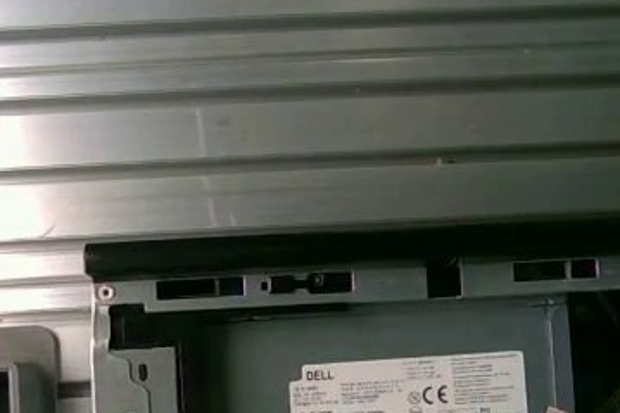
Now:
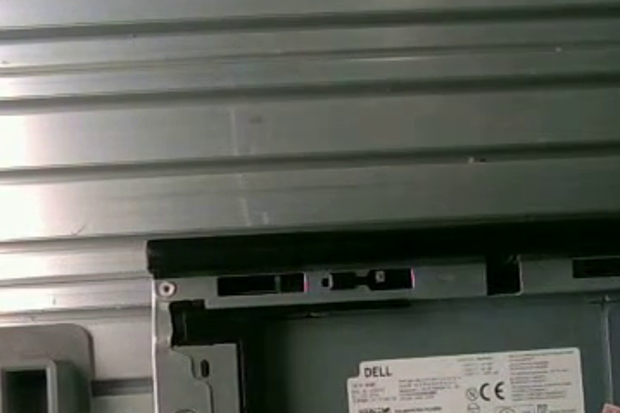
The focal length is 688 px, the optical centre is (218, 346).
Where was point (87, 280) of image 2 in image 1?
[53, 282]
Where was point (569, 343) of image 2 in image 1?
[512, 346]
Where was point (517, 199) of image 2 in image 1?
[484, 201]
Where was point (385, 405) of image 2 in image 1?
[327, 408]
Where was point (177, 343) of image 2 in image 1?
[114, 346]
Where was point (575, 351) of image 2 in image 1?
[519, 354]
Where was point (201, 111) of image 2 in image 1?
[167, 113]
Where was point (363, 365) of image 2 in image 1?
[305, 368]
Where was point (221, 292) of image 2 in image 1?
[161, 296]
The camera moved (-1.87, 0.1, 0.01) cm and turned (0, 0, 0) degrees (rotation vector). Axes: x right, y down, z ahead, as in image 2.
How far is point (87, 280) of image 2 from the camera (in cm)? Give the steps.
Match in image 1: (53, 282)
Lens distortion: small
With the camera's turn undone = (53, 282) rotated by (0, 0, 0) degrees = (53, 282)
Parallax in x = 53 − 87 = -34 px
Pixels from centre = 53 − 218 = -165 px
Depth = (focal length × move right − pixels from centre × move ahead) / parallax = (688 × (-1.87) − (-165) × 0.01) / (-34) = (-1286.56 − (-1.65)) / (-34) = -1284.91 / (-34) = 37.8 cm
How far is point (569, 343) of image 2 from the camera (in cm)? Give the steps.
Match in image 1: (512, 346)
Lens distortion: small
With the camera's turn undone = (512, 346) rotated by (0, 0, 0) degrees = (512, 346)
Parallax in x = 512 − 569 = -57 px
Pixels from centre = 512 − 218 = 294 px
Depth = (focal length × move right − pixels from centre × move ahead) / parallax = (688 × (-1.87) − 294 × 0.01) / (-57) = (-1286.56 − 2.94) / (-57) = -1289.5 / (-57) = 22.6 cm
